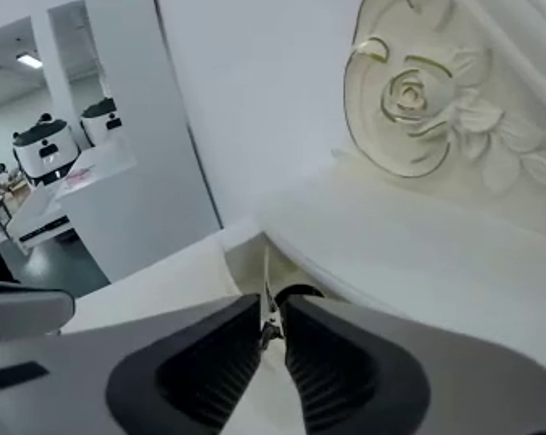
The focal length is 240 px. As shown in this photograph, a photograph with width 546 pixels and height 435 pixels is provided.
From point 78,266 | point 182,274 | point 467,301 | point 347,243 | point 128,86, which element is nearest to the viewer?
point 467,301

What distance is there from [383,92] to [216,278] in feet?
0.914

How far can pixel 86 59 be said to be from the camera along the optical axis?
2.171m

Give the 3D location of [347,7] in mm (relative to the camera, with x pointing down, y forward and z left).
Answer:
(-223, 197, -81)

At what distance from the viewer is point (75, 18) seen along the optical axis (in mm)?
1849

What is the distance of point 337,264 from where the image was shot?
0.572 ft

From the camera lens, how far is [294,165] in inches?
17.03

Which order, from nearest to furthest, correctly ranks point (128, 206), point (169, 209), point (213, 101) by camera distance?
point (213, 101) → point (128, 206) → point (169, 209)

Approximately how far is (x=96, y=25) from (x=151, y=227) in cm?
82.5

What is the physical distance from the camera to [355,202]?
0.236 m

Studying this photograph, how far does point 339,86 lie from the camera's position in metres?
0.263

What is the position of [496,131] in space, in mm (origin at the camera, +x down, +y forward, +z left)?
(-56, 133, -163)

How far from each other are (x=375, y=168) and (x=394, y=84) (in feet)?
0.308

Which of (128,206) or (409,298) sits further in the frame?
(128,206)

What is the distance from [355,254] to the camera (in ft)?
0.588

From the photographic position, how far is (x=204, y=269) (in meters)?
0.327

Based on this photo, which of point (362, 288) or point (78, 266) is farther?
point (78, 266)

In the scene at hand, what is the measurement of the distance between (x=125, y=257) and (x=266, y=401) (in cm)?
104.0

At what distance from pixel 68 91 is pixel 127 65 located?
235.3cm

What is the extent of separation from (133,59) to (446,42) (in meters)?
0.967

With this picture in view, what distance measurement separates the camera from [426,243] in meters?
0.171

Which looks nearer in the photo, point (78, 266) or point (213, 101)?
point (213, 101)

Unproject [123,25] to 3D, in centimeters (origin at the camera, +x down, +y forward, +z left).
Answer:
(-66.1, 62.7, 54.4)
